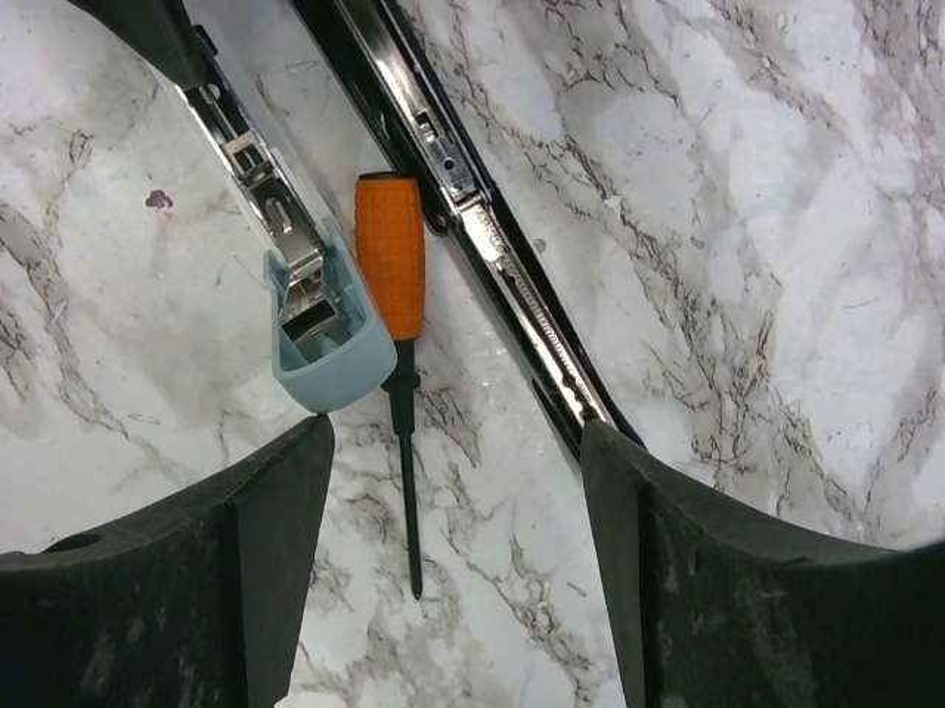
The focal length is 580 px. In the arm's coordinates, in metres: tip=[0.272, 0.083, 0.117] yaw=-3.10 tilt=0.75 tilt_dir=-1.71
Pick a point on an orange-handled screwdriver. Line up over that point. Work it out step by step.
Orange-handled screwdriver: at (389, 217)
Where the gripper would land: (426, 370)
Error right in the image ≈ -0.014 m
Error up in the image ≈ 0.063 m
Image right, in the arm's axes = (cos(yaw), sin(yaw)) = (cos(-3.10), sin(-3.10)) = (-0.999, -0.042)
Image up, in the arm's axes = (-sin(yaw), cos(yaw)) = (0.042, -0.999)
Move = error right × image right + error up × image up = -0.014 × (-0.999, -0.042) + 0.063 × (0.042, -0.999) = (0.017, -0.062) m
Target = tip + move = (0.272, 0.083) + (0.017, -0.062) = (0.289, 0.021) m
Length of the move = √(0.017² + (-0.062)²) = 0.064 m
Lined up before the move (within 0.02 m)? 0.064 ≥ 0.02, so no
